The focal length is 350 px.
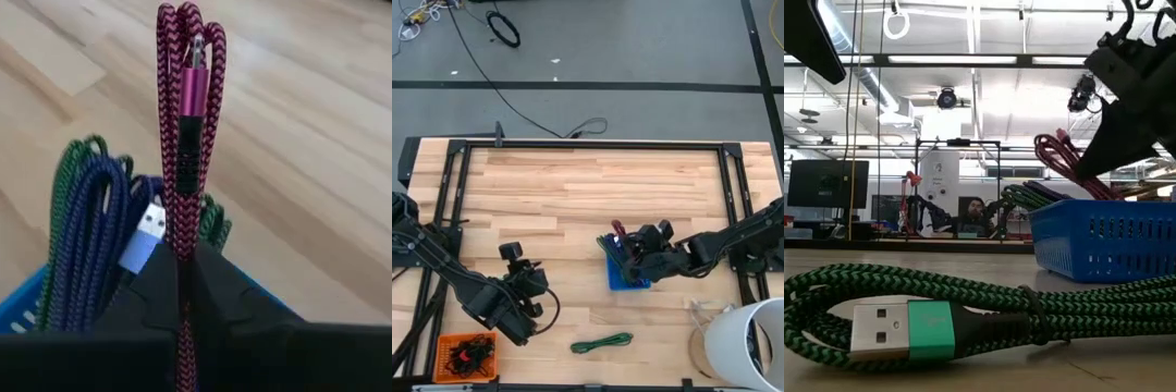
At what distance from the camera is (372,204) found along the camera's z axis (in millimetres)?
242

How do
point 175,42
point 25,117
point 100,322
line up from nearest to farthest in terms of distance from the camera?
point 100,322 → point 175,42 → point 25,117

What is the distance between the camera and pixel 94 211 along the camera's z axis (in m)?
0.14

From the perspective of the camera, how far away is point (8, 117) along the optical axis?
0.28 meters

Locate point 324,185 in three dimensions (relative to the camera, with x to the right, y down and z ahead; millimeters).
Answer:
(84, -7, 249)

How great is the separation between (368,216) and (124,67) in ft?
0.75

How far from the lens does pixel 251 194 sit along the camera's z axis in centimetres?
24.3

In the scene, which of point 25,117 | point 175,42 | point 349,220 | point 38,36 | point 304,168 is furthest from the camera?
point 38,36

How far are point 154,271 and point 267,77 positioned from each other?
26.3 cm

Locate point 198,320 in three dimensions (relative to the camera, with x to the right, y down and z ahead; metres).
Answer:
(0.000, 0.028, 0.080)

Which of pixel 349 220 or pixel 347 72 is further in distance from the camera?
pixel 347 72

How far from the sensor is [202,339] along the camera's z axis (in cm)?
7.8

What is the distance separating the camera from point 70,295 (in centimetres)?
13.1

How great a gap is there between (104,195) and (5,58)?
269 millimetres

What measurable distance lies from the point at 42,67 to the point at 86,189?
0.23m

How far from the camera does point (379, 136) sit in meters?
0.27

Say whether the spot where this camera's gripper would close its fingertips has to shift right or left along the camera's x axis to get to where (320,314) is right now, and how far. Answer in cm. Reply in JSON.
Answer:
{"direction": "right", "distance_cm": 7.2}

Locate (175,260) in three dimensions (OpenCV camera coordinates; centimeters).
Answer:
(-0.5, 1.7, 9.1)

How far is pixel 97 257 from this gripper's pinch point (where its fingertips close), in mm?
40

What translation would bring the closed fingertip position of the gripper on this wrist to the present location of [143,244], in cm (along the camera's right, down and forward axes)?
(-1.5, -0.1, 2.7)

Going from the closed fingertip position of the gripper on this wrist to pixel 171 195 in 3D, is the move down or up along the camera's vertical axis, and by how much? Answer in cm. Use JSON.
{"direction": "up", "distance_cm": 2.0}

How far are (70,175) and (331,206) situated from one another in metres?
0.17

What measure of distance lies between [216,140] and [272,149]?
4.0cm

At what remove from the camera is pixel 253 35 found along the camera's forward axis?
342 mm

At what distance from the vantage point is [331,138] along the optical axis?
0.892 feet

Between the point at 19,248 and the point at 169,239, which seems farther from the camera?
the point at 19,248
